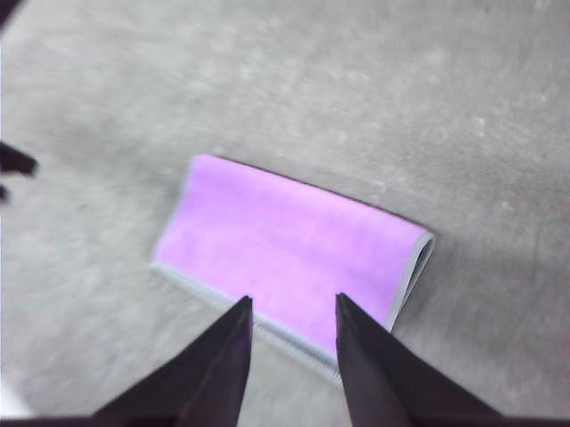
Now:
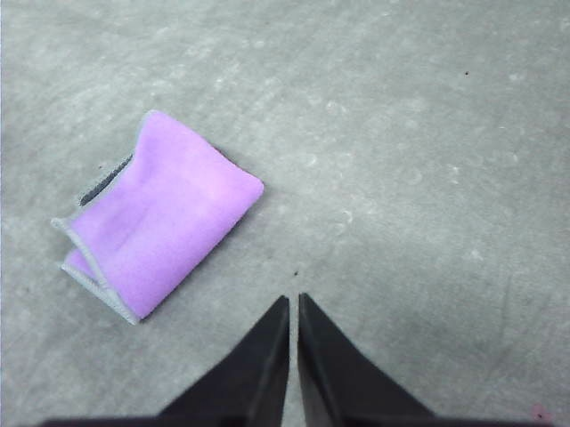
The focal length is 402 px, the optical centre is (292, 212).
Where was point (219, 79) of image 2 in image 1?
[245, 69]
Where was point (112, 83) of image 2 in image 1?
[156, 93]
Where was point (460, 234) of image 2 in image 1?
[489, 188]
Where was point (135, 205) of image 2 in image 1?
[197, 207]
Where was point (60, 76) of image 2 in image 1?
[112, 96]
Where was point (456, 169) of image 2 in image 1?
[482, 121]
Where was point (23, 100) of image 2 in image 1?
[89, 124]
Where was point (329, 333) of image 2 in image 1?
on the gripper
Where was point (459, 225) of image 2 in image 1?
[487, 179]
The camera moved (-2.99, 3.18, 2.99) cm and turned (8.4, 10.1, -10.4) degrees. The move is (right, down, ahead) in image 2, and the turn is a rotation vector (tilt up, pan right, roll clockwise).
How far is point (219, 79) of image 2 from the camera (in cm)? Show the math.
In image 1: (245, 69)
Lens distortion: small
Corrected for the turn = (245, 69) rotated by (-8.4, -10.1, 10.4) degrees = (196, 117)
Parallax in y = 117 - 79 = 38 px
Pixels from centre = 117 - 212 = -95 px
Depth = (focal length * move down - pixels from centre * move ahead) / parallax = (402 * 3.18 - (-95) * 2.99) / 38 = (1278.36 - (-284.05)) / 38 = 1562.41 / 38 = 41.1 cm
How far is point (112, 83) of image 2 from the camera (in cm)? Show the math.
In image 1: (156, 93)
Lens distortion: small
Corrected for the turn = (156, 93) rotated by (-8.4, -10.1, 10.4) degrees = (99, 119)
Parallax in y = 119 - 83 = 36 px
Pixels from centre = 119 - 212 = -93 px
Depth = (focal length * move down - pixels from centre * move ahead) / parallax = (402 * 3.18 - (-93) * 2.99) / 36 = (1278.36 - (-278.07)) / 36 = 1556.43 / 36 = 43.2 cm
